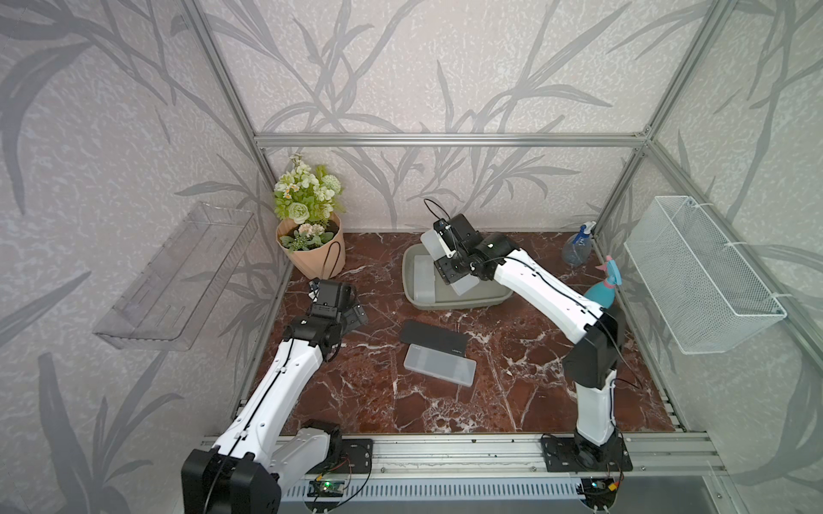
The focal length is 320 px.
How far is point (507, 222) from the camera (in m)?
1.255
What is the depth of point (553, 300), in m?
0.520
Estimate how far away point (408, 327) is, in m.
0.973
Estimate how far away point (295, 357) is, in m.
0.503
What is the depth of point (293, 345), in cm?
52.0
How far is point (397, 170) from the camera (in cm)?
107.6
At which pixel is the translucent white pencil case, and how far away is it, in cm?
(423, 278), 106.6 cm
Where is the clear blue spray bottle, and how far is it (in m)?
(576, 252), 1.149 m
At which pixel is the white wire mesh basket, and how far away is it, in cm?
(697, 294), 78.8 cm
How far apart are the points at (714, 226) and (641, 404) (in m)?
0.480
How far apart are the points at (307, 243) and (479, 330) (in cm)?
58.7
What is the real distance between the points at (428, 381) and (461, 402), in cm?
10.5
